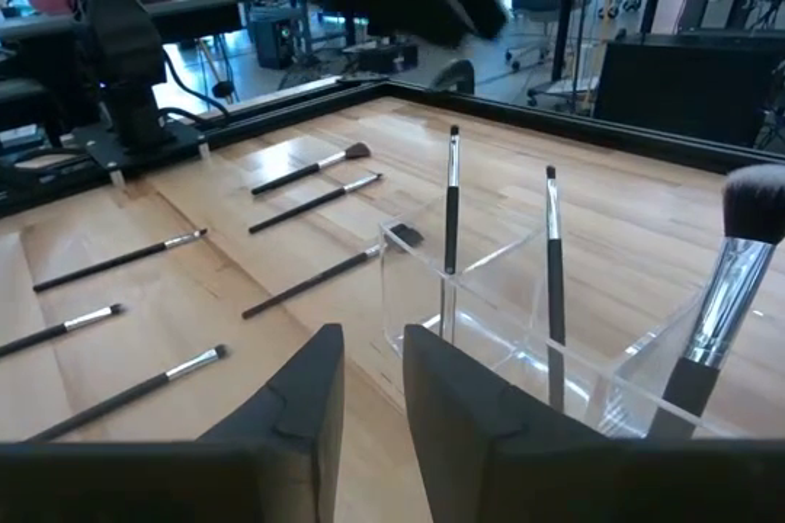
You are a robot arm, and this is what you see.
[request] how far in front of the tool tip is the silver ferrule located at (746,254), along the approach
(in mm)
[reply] Approximately 73 mm
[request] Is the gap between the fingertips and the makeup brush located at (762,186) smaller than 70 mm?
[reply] No
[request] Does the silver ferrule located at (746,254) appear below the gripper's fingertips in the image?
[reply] No
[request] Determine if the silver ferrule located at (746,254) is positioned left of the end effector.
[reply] No
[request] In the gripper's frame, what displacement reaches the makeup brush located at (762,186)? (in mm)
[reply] Right: 154 mm, up: 21 mm and forward: 81 mm
